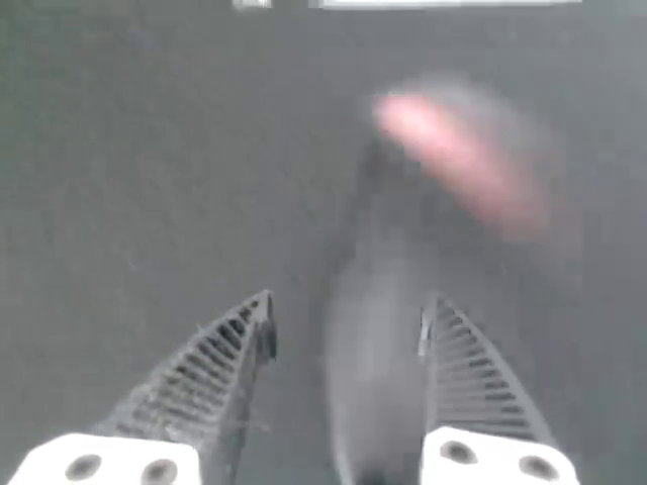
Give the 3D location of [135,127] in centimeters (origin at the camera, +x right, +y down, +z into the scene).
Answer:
(-7.7, -4.6, 19.4)

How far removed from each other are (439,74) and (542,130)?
0.057 meters

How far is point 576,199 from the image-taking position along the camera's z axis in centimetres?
21.2

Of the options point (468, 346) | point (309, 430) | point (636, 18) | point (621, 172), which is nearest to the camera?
point (468, 346)

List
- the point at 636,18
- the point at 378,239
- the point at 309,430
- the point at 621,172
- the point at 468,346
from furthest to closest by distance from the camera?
the point at 636,18, the point at 621,172, the point at 378,239, the point at 309,430, the point at 468,346

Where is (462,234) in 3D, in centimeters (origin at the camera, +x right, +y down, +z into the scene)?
(6.3, 0.0, 20.0)

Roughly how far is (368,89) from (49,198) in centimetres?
14.4

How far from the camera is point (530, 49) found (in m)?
0.238

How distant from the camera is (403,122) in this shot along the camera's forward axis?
0.214 m

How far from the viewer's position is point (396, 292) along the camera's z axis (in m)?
0.187

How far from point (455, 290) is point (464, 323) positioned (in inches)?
3.34

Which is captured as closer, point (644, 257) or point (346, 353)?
point (346, 353)

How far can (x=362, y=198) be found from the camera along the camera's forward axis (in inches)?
7.82

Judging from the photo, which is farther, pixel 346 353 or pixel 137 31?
pixel 137 31

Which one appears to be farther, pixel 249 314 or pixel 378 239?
pixel 378 239

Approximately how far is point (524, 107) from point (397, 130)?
0.067 meters

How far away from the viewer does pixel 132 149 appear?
191 millimetres

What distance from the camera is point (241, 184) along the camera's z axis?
192mm

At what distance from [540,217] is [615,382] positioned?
0.074 metres

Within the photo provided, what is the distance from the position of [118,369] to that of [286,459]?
6.7 cm

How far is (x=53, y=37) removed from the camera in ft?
0.664

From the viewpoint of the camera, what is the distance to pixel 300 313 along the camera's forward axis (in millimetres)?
179

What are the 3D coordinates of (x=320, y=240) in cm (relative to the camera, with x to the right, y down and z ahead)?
(0.1, 0.2, 18.9)
